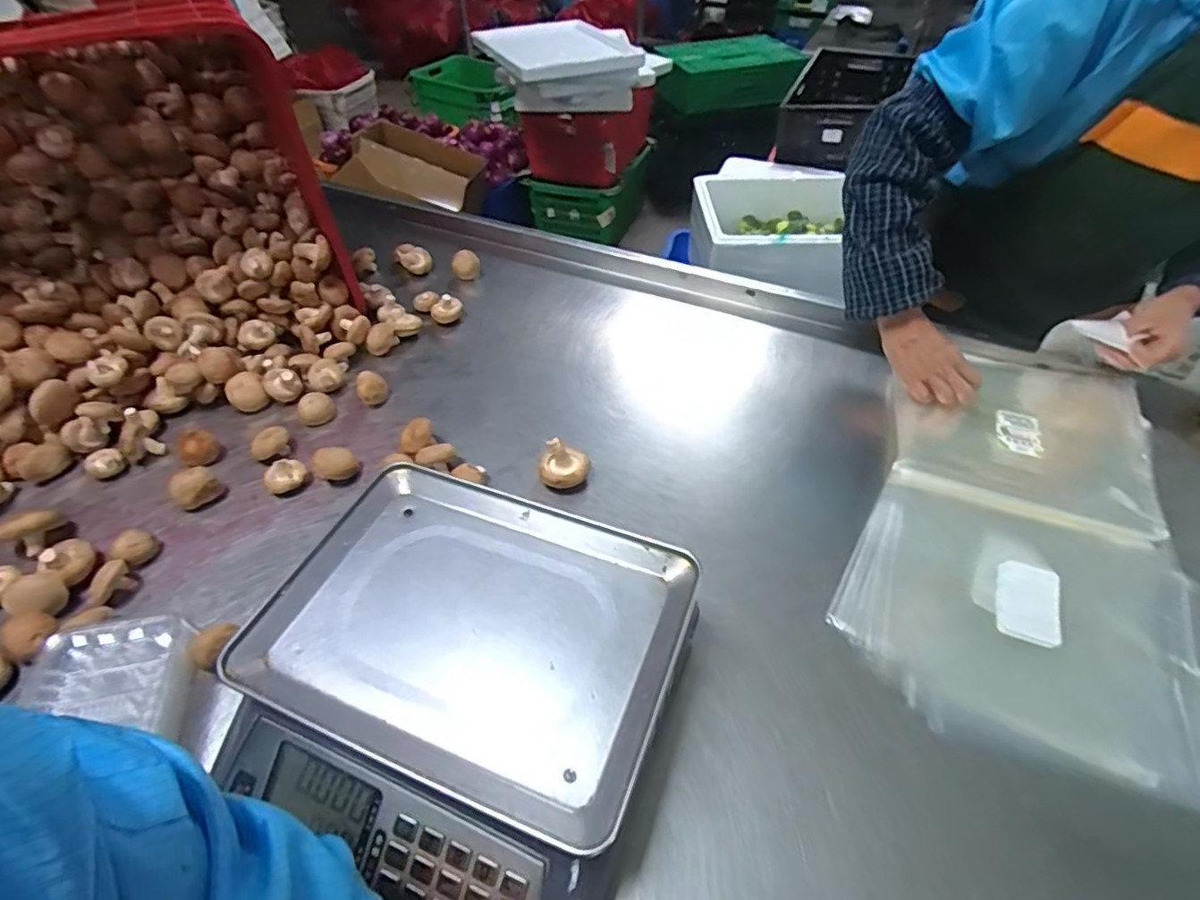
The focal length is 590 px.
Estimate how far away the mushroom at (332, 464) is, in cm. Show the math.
Edge pixels: (310, 465), (360, 465)
Physical size: about 6.1 cm
Size in pixels = 360 - 310 = 50 px
Distance from the camera = focal length * physical size / size in pixels = 590 * 6.1 / 50 = 72.0 cm
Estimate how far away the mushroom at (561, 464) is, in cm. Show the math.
Edge pixels: (559, 438), (559, 491)
Physical size: about 6.4 cm
Size in pixels = 491 - 438 = 53 px
Distance from the camera = focal length * physical size / size in pixels = 590 * 6.4 / 53 = 71.2 cm
